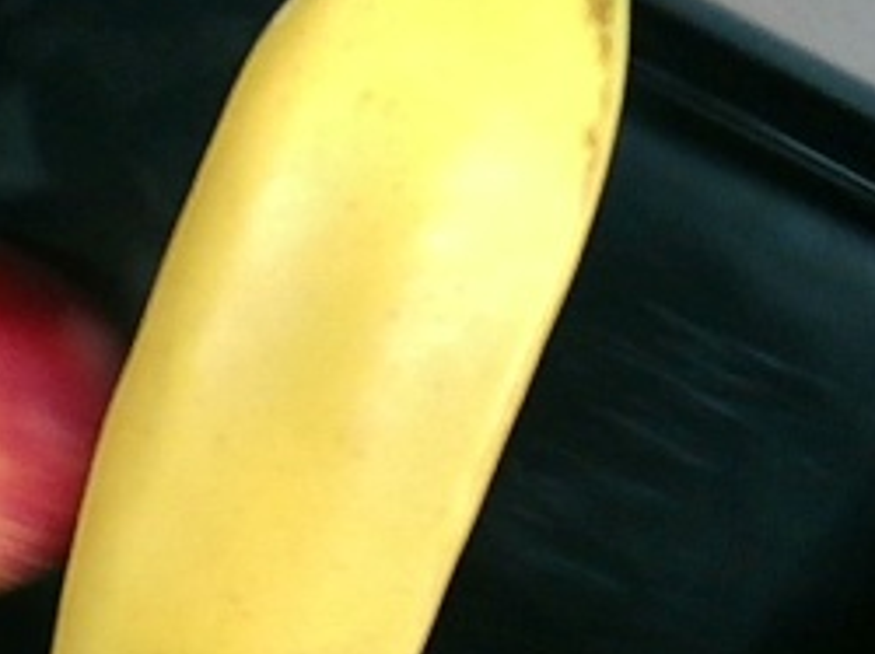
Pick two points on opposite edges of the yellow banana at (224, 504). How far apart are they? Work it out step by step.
Actual size ≈ 3.6 cm
Opposite edges: (93, 469), (451, 566)
Apparent size = √((451 − 93)² + (566 − 469)²) = 371 px
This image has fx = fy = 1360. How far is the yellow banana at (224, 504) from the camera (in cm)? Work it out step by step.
Depth = focal length × actual size / apparent size = 1360 × 3.6 / 371 = 13.2 cm
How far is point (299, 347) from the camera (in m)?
0.120
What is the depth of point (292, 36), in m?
0.122
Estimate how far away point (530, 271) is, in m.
0.120
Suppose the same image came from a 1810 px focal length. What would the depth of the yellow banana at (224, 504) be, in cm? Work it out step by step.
Depth = focal length × actual size / apparent size = 1810 × 3.6 / 371 = 17.6 cm
